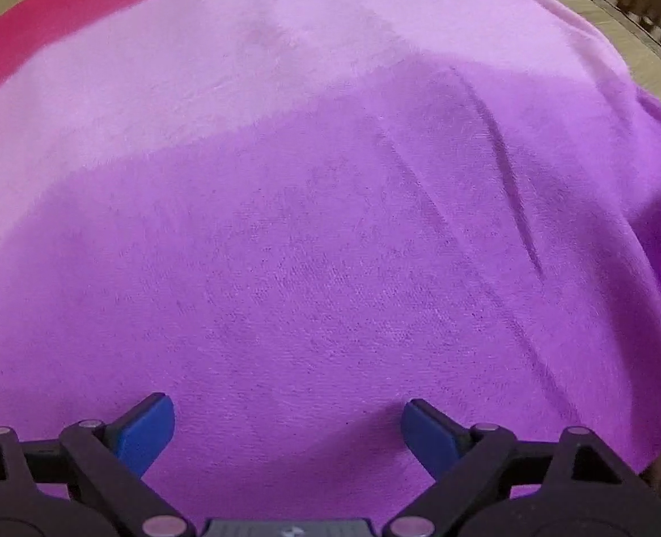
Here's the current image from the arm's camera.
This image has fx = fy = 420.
Input: Quick one: depth of pixel (12, 419)?
Output: It's about 13.5 cm away.
Input: Figure out whether pixel (407, 178) or pixel (51, 373) is nearer the camera.
Output: The nearer one is pixel (51, 373).
Input: What's the distance to pixel (361, 360) from the camera position?
Output: It's roughly 15.4 cm from the lens.
Input: Can you tell how far pixel (280, 176) is from the camera?
Output: It's about 18.5 cm away.
Input: Between pixel (51, 373) and pixel (12, 419), how far is it?
Output: Around 3.0 cm, point to point.
